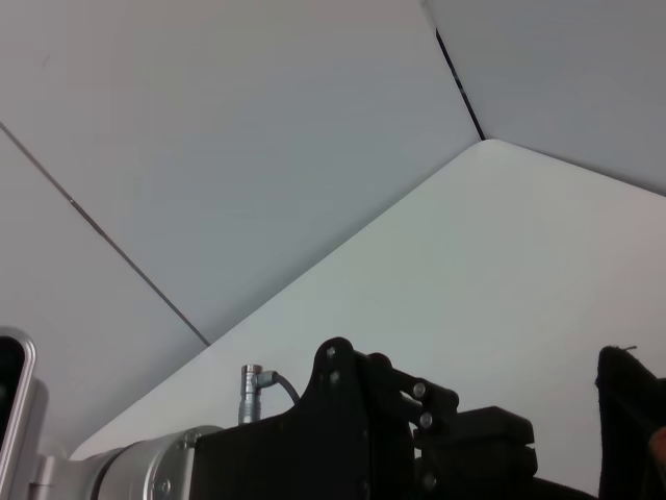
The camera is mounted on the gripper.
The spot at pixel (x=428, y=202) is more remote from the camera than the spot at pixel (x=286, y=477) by 488 mm.
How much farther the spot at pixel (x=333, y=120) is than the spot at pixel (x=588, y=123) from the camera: 111 mm.
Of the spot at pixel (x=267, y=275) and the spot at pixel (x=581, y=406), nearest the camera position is the spot at pixel (x=581, y=406).
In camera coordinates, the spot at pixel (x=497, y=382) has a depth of 472 mm.
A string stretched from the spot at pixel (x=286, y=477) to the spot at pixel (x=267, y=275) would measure 505 mm.
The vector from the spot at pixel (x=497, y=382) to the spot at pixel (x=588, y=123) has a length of 248 mm.
